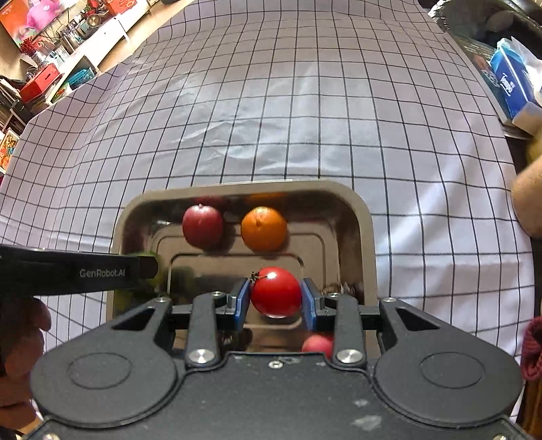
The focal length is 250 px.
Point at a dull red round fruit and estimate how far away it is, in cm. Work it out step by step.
Pixel: (202, 222)
Edges: (198, 247), (207, 205)
Apparent span = √((207 - 198)² + (247 - 205)²) = 43 px
Actual span ≈ 4.1 cm
Distance = focal length · actual span / apparent span = 250 · 4.1 / 43 = 23.8 cm
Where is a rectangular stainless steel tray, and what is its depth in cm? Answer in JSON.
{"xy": [330, 246], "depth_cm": 23.4}
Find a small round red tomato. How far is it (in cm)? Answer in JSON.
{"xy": [275, 292], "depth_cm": 13.1}
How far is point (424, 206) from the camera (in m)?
0.231
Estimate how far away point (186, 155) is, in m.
0.296
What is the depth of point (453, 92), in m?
0.277
